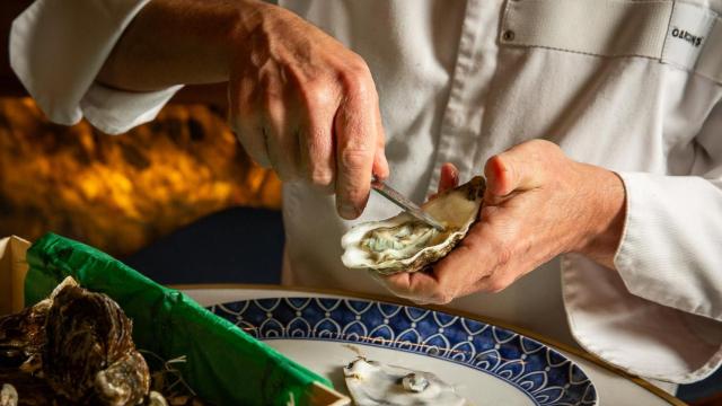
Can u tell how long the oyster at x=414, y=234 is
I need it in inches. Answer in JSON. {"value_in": 3.9}
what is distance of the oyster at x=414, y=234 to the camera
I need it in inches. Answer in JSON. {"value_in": 33.1}
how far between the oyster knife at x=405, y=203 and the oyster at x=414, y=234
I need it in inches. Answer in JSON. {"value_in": 1.4}
